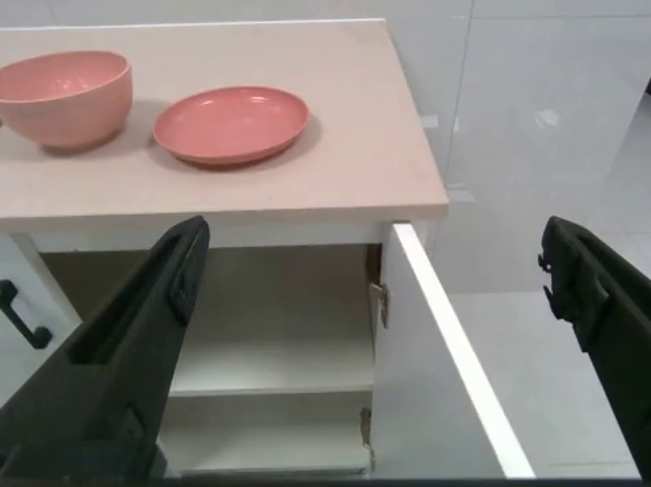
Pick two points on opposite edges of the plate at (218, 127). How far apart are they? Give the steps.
True size ≈ 16.2 cm
Opposite edges: (154, 133), (308, 120)
Size in the image = √((308 − 154)² + (133 − 120)²) = 155 px
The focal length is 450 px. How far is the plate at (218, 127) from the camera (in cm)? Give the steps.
Distance = focal length × true size / size in the image = 450 × 16.2 / 155 = 47.0 cm
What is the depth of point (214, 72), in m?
0.624
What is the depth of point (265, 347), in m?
0.662
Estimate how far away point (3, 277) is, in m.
0.477
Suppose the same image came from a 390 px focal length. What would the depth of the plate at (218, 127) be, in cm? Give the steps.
Distance = focal length × true size / size in the image = 390 × 16.2 / 155 = 40.8 cm
